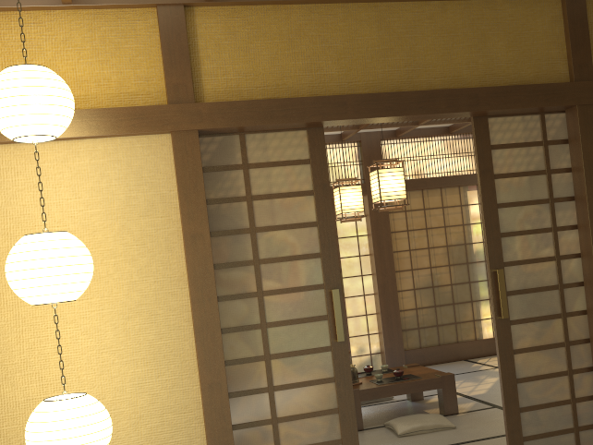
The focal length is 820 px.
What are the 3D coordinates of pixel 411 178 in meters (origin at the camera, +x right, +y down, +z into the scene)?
(1.46, -0.56, 10.38)

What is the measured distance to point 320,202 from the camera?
15.5 ft

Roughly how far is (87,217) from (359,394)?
3.30 m

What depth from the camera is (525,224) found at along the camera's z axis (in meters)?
4.98

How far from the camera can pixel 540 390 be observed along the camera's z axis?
4925 millimetres

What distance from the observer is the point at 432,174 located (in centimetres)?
1044

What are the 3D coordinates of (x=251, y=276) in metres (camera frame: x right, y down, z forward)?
(-0.25, 0.30, 4.62)

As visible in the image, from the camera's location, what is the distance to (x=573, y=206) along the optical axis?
5.06 metres

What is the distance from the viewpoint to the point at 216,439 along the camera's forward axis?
4.34m

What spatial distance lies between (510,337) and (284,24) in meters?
2.27

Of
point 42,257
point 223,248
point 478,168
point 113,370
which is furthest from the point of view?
point 478,168

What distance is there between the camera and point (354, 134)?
9710mm

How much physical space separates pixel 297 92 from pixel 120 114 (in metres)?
0.97

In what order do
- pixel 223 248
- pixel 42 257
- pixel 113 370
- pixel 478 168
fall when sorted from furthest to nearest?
pixel 478 168 > pixel 223 248 > pixel 113 370 > pixel 42 257

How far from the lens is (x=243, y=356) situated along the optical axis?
4577mm

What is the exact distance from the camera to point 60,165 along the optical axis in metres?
4.33

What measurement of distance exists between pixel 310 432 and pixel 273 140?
1.67 meters

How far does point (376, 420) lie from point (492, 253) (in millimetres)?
2751

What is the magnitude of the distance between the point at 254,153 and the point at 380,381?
315 centimetres

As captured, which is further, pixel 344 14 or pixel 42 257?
pixel 344 14

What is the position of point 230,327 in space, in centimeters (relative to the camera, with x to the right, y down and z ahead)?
(-37, 59, 458)

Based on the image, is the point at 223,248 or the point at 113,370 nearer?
the point at 113,370

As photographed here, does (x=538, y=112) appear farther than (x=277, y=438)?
Yes
